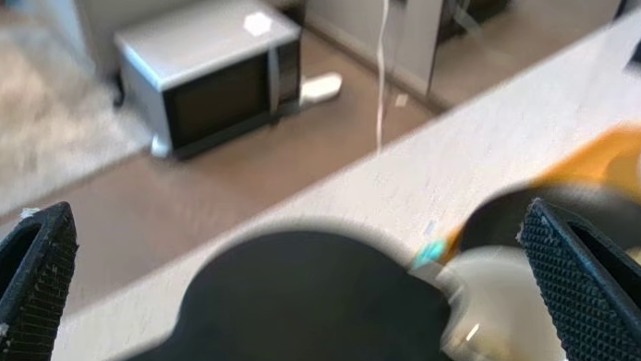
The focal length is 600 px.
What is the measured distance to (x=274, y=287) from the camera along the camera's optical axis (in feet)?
0.803

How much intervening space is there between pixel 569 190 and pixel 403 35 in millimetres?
1631

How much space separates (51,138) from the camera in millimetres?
1954

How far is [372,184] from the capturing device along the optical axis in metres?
0.569

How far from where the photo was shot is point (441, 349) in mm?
237

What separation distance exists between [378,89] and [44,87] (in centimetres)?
123.0

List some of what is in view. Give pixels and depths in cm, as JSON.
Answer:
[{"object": "mug", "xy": [501, 311], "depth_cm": 39.8}, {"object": "kettle", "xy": [303, 339], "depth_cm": 22.9}]

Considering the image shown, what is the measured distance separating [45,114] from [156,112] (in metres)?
0.535

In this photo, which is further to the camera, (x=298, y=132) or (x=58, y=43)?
(x=58, y=43)

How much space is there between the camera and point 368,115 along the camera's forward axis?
2080mm

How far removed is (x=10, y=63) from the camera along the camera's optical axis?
2.287 m

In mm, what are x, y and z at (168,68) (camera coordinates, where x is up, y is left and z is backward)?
(329, 452, -1756)

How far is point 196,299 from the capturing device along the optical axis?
0.786 feet

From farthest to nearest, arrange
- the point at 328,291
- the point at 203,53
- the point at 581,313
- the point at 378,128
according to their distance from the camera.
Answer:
the point at 378,128, the point at 203,53, the point at 328,291, the point at 581,313

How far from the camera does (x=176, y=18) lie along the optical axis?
1.987 metres

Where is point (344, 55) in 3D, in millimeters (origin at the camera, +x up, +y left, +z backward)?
(471, -78, -2362)

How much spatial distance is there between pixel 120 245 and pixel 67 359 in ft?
4.116

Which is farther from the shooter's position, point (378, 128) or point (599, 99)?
point (378, 128)
